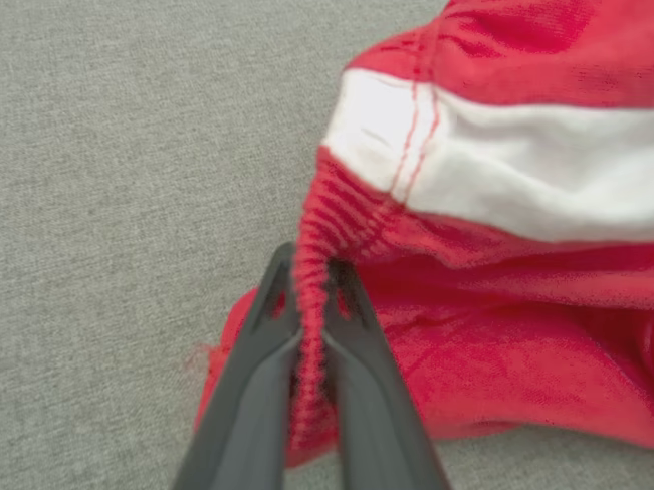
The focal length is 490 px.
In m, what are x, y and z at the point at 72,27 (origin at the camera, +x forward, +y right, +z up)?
(0.227, -0.123, 0.106)

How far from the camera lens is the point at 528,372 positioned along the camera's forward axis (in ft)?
0.444

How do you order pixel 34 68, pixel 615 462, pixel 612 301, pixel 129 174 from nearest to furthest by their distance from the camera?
pixel 612 301, pixel 615 462, pixel 129 174, pixel 34 68

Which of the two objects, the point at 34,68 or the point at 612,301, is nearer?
the point at 612,301

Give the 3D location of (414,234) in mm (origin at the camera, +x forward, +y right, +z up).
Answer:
(95, 17, 2)

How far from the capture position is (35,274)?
0.498 ft

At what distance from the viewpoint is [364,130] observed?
3.38 inches

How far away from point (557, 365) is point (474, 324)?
0.081 feet

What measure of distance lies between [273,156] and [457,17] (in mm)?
107

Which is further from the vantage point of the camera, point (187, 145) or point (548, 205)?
point (187, 145)

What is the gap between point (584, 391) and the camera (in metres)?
0.137

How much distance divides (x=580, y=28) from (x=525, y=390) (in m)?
0.089

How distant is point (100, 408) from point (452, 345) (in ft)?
0.324

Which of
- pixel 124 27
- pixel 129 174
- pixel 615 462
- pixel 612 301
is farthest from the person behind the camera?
pixel 124 27

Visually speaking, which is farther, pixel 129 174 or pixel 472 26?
pixel 129 174

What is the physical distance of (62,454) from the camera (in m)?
0.126

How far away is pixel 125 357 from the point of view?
0.142m

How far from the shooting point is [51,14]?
233mm

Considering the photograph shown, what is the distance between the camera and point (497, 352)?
0.136 m

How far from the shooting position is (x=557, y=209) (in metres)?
0.095

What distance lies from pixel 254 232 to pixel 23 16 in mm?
179

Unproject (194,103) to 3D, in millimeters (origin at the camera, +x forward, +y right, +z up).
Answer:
(203, -56, 60)

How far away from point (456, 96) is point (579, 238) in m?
0.040
